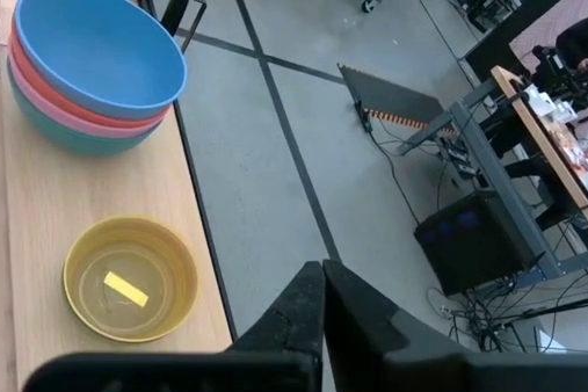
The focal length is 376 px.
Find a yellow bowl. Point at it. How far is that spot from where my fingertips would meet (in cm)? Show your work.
Where the fingertips would meet: pixel (319, 274), depth ~ 10.9 cm
Yellow bowl: pixel (131, 278), depth ~ 38.4 cm
Ahead = object depth - fingertip depth = 38.4 - 10.9 = 27.5 cm
Right of the fingertips ~ -16.6 cm
Down from the fingertips ~ 5.2 cm
Straight-line distance = sqrt(ahead**2 + right**2 + down**2) = sqrt(27.5**2 + (-16.6)**2 + 5.2**2) = 32.5 cm
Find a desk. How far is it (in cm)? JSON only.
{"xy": [566, 166], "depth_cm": 189.1}
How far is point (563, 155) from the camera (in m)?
1.92
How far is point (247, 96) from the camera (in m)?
2.08
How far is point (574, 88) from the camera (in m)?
2.24
